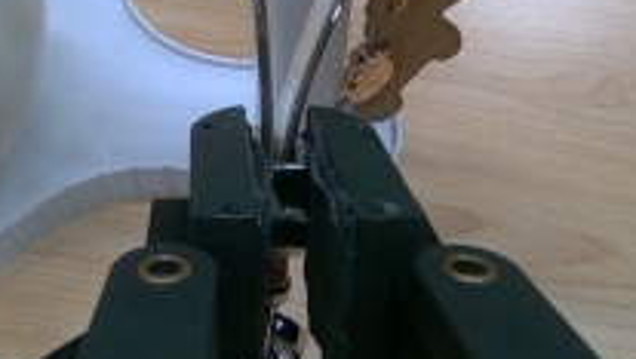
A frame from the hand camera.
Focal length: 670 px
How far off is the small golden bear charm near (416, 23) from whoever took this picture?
17.1cm
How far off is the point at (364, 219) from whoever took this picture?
7.9cm
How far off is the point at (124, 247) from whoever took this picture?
19.8cm
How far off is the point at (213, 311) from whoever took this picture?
6.7cm
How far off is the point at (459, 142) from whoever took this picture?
22.3cm
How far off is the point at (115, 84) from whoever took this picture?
21.4cm
